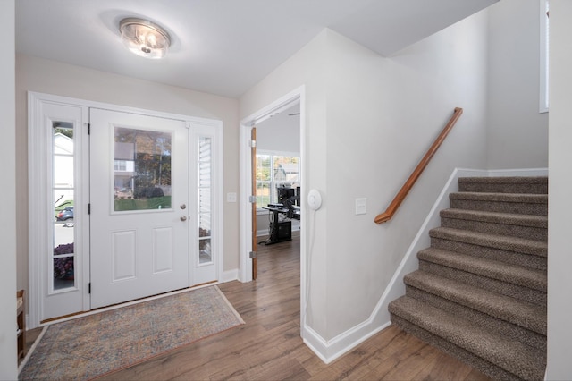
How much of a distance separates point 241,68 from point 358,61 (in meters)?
1.16

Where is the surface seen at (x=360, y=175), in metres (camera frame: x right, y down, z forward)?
(0.62, -0.12, 1.91)

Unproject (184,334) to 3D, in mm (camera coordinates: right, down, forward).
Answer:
(-886, 1261, 2004)

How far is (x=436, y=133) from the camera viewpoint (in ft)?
8.59

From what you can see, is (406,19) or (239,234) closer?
(406,19)

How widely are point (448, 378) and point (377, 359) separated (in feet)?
1.43

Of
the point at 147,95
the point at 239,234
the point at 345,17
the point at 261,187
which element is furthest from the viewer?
the point at 261,187

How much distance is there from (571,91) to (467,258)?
1524 millimetres

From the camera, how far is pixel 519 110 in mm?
3238

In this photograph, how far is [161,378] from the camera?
156 centimetres

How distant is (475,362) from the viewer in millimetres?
1596

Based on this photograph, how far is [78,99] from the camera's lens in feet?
7.43

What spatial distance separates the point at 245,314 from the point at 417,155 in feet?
7.92

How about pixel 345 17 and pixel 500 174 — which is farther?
pixel 500 174

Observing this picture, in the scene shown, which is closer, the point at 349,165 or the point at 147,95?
the point at 349,165

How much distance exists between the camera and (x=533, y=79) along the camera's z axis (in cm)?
314

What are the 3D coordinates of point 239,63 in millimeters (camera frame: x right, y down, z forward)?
(-462, -1245, 2260)

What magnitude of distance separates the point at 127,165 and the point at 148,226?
28.2 inches

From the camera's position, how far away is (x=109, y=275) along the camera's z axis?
242 centimetres

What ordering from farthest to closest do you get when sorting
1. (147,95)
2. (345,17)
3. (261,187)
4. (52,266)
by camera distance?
(261,187), (147,95), (52,266), (345,17)

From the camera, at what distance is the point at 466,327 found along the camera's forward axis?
173cm

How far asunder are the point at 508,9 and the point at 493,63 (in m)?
0.74

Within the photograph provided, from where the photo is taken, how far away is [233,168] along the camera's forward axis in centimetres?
315
